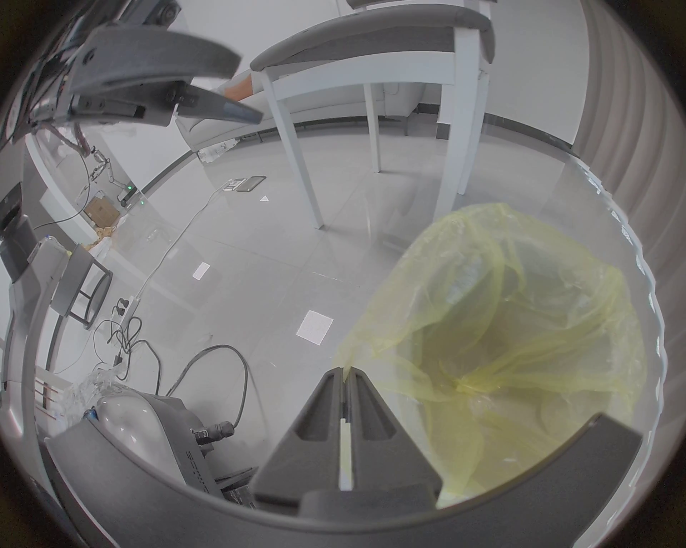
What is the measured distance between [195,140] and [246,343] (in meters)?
2.413

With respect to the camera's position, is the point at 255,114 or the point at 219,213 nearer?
the point at 255,114

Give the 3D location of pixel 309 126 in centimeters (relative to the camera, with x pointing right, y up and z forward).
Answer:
(-29.3, 133.8, 139.8)

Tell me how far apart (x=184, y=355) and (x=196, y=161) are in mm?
2589

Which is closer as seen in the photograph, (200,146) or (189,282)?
(189,282)

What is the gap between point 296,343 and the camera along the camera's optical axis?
0.368m

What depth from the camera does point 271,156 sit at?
3.508 feet

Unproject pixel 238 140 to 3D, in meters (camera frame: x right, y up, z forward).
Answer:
(-1.181, 1.525, 1.655)

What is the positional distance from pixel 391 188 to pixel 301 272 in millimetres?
429

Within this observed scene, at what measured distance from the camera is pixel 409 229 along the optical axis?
0.487 m

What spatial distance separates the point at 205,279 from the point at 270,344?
1.173ft

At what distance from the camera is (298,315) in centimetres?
40.3

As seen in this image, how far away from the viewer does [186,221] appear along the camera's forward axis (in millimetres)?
805

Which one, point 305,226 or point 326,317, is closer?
point 326,317

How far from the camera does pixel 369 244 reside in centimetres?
48.2

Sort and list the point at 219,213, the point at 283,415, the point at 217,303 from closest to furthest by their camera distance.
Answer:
the point at 283,415 < the point at 217,303 < the point at 219,213

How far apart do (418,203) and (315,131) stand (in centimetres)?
122.4

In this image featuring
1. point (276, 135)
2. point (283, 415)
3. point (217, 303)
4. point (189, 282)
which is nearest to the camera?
point (283, 415)

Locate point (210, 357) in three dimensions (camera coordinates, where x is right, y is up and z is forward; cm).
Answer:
(-32.6, -20.8, 37.7)

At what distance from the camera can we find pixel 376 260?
1.469 feet

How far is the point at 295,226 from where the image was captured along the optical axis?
581mm

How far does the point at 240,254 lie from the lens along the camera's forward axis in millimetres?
559

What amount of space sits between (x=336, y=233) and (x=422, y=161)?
557 mm
